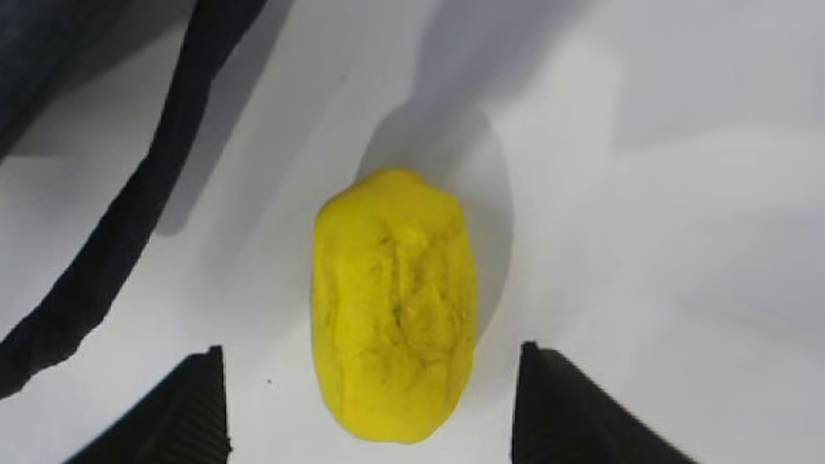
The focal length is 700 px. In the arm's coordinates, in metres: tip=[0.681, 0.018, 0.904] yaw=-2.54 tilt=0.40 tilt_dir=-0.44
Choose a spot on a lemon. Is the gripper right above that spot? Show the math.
Lemon: at (394, 308)
Where the gripper would land: (405, 339)
Gap right in the image ≈ -0.003 m
Gap up in the image ≈ 0.008 m
Image right, in the arm's axes = (cos(yaw), sin(yaw)) = (cos(-2.54), sin(-2.54)) = (-0.824, -0.566)
Image up, in the arm's axes = (-sin(yaw), cos(yaw)) = (0.566, -0.824)
Move = gap right × image right + gap up × image up = -0.003 × (-0.824, -0.566) + 0.008 × (0.566, -0.824) = (0.007, -0.005) m
Goal = tip + move = (0.681, 0.018) + (0.007, -0.005) = (0.688, 0.013) m
Distance to move = √(0.007² + (-0.005)²) = 0.009 m
Lined up (within 0.02 m)? 0.009 < 0.02, so yes
